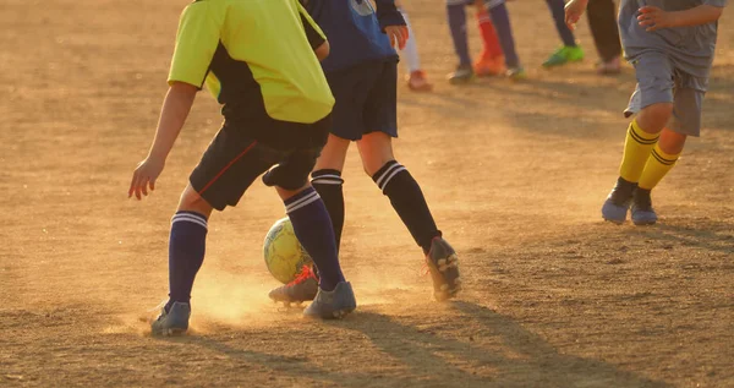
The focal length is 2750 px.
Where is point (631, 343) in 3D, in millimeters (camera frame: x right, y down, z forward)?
(945, 533, 9812)

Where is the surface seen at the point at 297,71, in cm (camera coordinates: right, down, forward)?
(-25, -45, 1009)

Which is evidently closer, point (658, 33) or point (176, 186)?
point (658, 33)

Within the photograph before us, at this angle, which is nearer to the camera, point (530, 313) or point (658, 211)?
point (530, 313)

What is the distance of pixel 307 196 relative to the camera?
35.3 ft

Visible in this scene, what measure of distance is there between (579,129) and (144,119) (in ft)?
13.6

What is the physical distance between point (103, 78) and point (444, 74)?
360 centimetres

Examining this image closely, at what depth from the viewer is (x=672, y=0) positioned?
14.2 meters

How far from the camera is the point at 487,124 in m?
22.8

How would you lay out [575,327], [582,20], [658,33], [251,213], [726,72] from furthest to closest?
[582,20]
[726,72]
[251,213]
[658,33]
[575,327]

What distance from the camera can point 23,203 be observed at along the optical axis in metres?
17.4

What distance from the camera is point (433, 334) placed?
10227 mm

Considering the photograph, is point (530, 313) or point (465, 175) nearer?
point (530, 313)

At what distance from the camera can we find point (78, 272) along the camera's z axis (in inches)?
535

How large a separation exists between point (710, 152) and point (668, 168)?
4.52 m

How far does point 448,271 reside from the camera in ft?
37.2

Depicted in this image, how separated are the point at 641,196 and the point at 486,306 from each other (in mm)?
3770

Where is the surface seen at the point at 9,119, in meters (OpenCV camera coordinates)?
(-3.14, -0.65, 24.11)

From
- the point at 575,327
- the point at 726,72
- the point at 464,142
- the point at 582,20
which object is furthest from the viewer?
the point at 582,20

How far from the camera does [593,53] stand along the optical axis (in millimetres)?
31250

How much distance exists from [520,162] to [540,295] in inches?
319

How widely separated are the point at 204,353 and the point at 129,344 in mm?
464

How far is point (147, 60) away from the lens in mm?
31766
